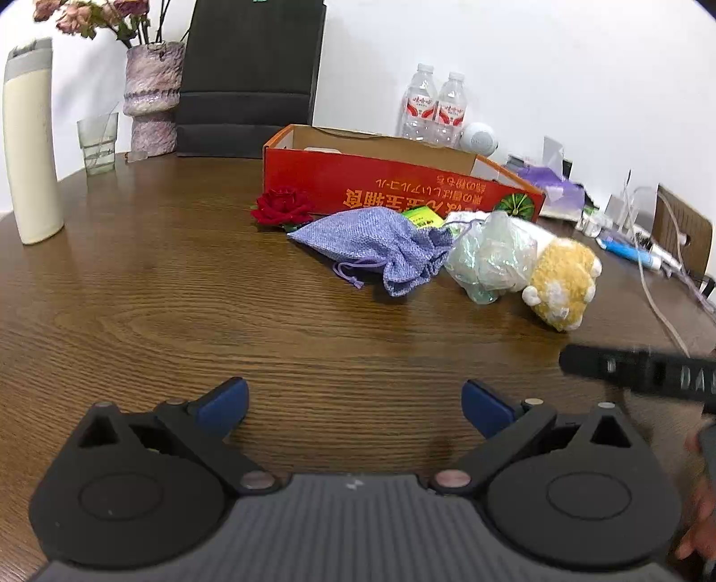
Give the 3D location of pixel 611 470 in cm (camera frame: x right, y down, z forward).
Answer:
(5.5, 3.7, 5.0)

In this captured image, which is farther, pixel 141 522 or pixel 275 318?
pixel 275 318

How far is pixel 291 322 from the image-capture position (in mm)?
203

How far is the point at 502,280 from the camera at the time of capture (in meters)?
0.232

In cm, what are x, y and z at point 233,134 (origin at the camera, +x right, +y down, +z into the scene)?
(-22.0, -29.8, 51.8)

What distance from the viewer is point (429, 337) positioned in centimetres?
21.1

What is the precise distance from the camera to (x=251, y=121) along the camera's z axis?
1.665 ft

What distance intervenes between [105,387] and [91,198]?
1.173ft

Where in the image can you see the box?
(394, 184)

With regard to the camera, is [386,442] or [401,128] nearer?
[386,442]

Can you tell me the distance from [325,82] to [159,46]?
0.345m

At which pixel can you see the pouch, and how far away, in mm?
[381,242], 220 mm

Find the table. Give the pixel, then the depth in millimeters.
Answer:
(179, 314), 192 millimeters

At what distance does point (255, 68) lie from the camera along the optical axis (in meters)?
0.455

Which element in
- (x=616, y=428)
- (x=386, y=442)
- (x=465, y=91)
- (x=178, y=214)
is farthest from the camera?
(x=465, y=91)

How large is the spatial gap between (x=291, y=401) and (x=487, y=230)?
7.27 inches

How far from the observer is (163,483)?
0.051m

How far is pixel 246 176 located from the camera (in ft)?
1.455

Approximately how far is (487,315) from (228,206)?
0.285m

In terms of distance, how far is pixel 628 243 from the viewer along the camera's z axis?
1.742 ft
